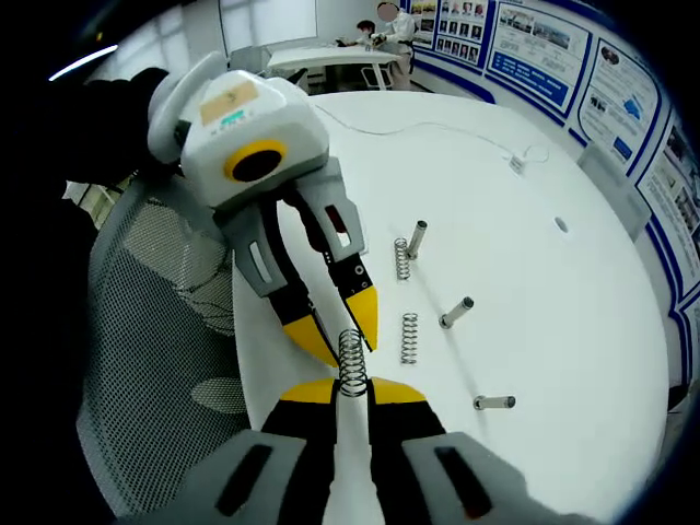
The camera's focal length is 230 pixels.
I'm trying to tell which is farther from the camera, the spot at (508, 109) or the spot at (303, 392). The spot at (508, 109).
How much distance separates the camera from the spot at (397, 194) (centimeters)? 33.4 cm.
What is the distance between the camera and the spot at (446, 88) (centimeters)? 230.8 cm.
Give me the range from the camera to the spot at (324, 172). Give it in centimeters. 13.0 cm.
